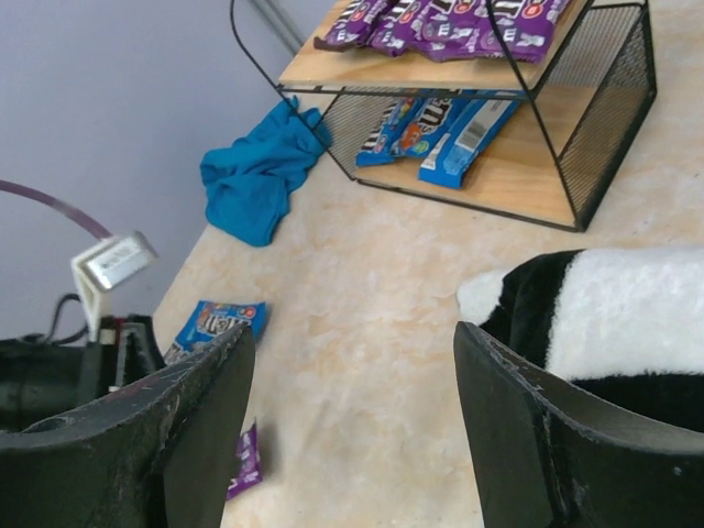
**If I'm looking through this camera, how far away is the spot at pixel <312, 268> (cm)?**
57.3 cm

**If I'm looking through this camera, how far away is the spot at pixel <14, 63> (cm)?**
60.0 cm

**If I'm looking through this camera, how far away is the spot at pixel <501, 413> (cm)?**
10.1 cm

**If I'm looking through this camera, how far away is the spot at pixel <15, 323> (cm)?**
64.7 cm

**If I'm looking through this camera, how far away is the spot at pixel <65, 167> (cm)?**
65.8 cm

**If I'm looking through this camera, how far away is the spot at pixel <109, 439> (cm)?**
6.4 cm

